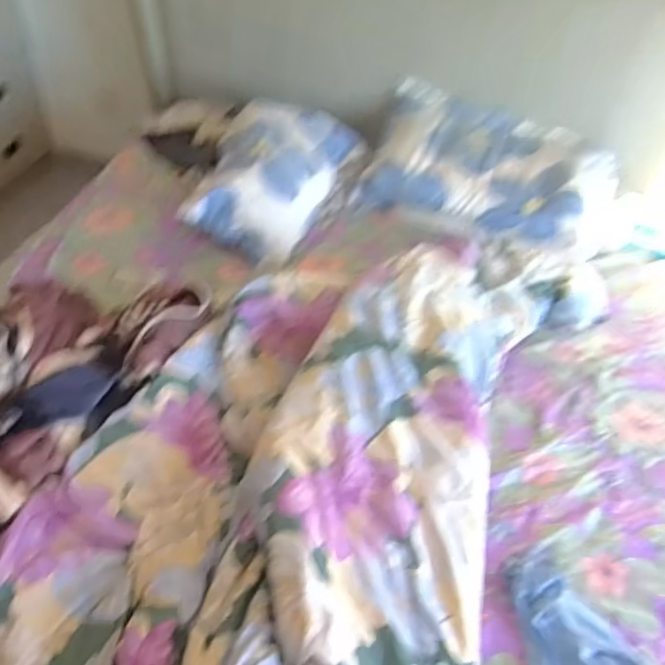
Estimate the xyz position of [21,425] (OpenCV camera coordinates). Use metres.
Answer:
(-0.518, 0.161, 0.993)

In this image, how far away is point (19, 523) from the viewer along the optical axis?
2.887ft

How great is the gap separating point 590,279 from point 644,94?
0.656 m

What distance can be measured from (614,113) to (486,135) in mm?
395

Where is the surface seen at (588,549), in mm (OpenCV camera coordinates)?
(453, 392, 1068)

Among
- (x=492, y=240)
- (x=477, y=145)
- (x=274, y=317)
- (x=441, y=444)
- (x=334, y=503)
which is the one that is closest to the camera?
(x=334, y=503)

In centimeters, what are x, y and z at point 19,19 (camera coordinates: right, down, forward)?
(-107.3, -102.1, 231.4)

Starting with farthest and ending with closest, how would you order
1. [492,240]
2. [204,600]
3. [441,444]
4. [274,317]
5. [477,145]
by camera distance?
[477,145]
[492,240]
[274,317]
[441,444]
[204,600]

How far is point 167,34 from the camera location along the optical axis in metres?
2.113

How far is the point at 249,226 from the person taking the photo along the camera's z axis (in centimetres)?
157.7

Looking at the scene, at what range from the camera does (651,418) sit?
1325 mm

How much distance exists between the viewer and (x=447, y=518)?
0.978 m

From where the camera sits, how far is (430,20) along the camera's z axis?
2085 mm

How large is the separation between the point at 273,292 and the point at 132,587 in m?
0.669

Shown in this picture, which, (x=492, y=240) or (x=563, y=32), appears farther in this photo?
(x=563, y=32)

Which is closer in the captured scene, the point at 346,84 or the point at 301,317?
the point at 301,317

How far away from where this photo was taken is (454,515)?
985 mm

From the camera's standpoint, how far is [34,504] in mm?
910

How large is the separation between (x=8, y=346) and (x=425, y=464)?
0.765 m

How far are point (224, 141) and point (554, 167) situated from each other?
0.903 m

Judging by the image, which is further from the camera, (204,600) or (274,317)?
(274,317)

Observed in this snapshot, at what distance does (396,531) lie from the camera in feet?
3.138

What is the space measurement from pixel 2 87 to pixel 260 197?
1.285 meters
